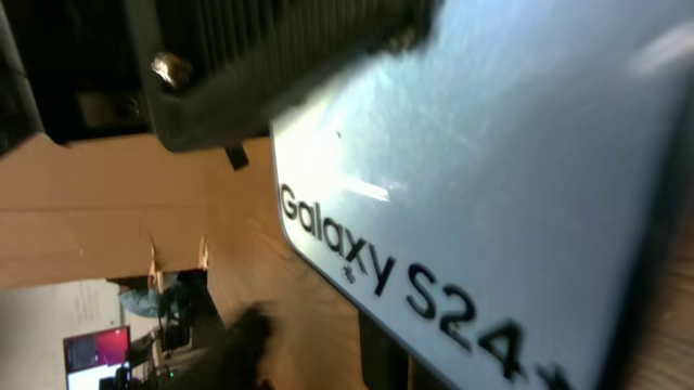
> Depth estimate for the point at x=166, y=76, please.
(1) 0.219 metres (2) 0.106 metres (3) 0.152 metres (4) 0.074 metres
(4)
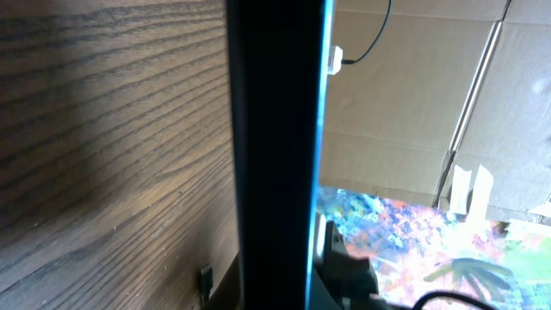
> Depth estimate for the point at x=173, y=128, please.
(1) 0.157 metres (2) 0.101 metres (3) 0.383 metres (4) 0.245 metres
(1)
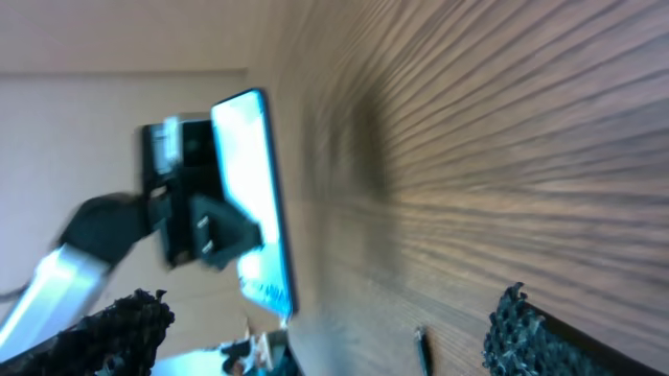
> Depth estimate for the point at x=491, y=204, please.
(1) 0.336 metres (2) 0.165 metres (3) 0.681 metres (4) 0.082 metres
(2)
